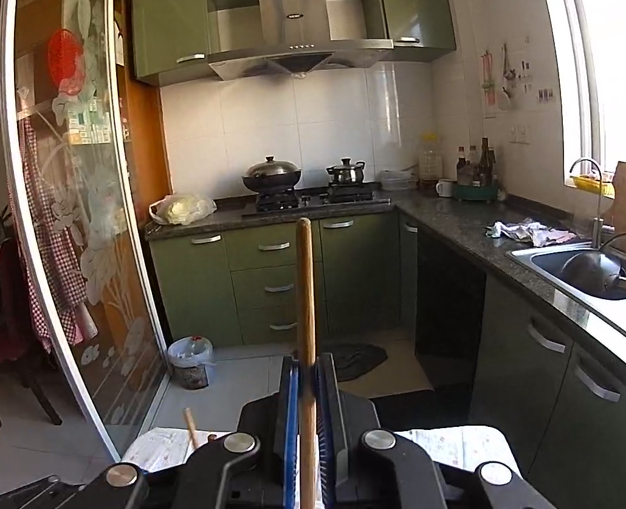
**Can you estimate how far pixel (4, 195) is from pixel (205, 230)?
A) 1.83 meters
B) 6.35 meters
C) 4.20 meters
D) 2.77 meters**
A

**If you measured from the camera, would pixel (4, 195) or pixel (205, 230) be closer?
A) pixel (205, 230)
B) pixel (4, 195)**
A

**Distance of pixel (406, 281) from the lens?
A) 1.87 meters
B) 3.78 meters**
A

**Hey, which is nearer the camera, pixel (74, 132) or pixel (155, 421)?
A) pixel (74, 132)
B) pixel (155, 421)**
A

